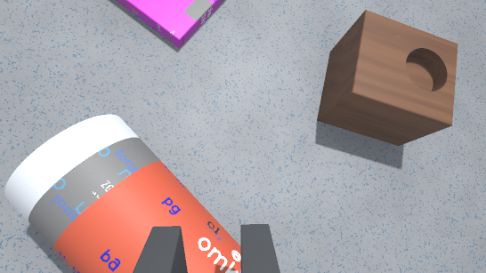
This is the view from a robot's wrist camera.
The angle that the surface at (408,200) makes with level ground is 0°.
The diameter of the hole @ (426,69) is 28 mm.
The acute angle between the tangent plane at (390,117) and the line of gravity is 0°.
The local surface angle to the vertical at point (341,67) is 0°.
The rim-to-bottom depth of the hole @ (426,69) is 11 mm.
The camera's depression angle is 71°.
